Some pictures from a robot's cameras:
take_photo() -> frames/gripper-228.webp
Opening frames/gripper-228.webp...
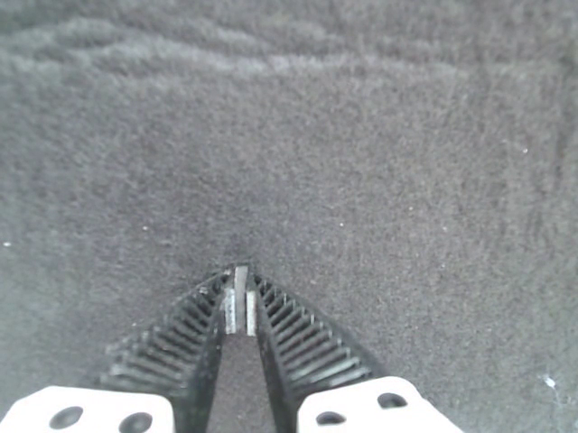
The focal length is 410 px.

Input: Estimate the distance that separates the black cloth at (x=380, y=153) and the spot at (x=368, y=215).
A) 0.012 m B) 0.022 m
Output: B) 0.022 m
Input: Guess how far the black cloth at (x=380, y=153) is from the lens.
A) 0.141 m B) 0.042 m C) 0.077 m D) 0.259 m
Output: A) 0.141 m
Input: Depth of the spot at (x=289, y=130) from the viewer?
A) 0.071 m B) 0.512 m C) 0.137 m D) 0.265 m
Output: C) 0.137 m
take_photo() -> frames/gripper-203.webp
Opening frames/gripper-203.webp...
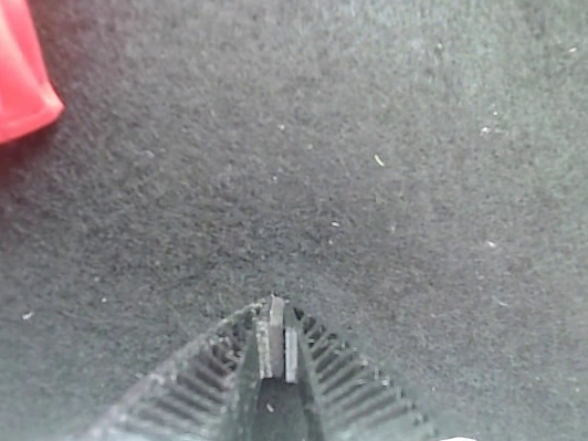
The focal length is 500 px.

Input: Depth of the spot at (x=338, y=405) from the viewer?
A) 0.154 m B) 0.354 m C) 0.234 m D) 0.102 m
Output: D) 0.102 m
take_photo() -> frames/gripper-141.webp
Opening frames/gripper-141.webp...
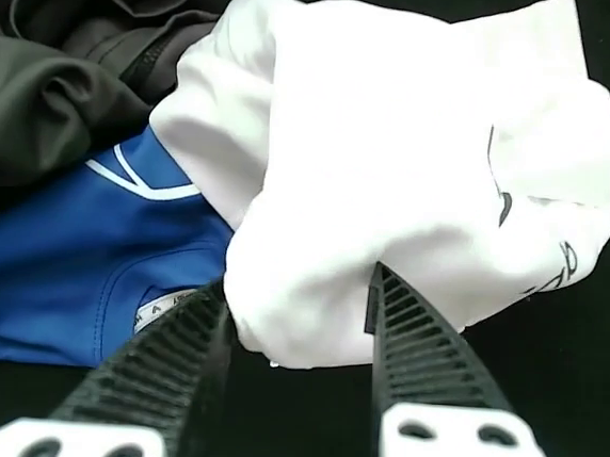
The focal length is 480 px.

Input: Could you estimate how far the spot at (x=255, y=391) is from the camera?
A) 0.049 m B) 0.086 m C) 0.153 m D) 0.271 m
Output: D) 0.271 m
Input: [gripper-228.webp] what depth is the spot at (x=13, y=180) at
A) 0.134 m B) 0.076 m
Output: A) 0.134 m
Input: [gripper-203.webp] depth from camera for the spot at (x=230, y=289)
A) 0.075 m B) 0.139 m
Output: B) 0.139 m
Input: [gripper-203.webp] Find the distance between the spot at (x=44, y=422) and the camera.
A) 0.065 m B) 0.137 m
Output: B) 0.137 m
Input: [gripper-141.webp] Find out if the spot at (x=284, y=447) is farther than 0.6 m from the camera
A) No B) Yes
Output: A) No
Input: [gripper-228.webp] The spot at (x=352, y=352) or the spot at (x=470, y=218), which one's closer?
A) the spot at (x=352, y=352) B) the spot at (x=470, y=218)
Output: A) the spot at (x=352, y=352)
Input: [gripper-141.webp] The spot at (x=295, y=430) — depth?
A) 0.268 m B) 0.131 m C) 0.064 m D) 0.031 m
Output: A) 0.268 m
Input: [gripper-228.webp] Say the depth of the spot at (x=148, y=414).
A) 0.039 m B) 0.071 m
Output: B) 0.071 m
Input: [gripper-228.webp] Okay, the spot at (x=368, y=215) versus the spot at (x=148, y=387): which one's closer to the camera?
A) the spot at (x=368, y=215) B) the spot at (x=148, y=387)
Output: B) the spot at (x=148, y=387)
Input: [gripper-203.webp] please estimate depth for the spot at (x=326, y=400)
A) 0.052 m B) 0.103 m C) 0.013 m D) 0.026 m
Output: B) 0.103 m
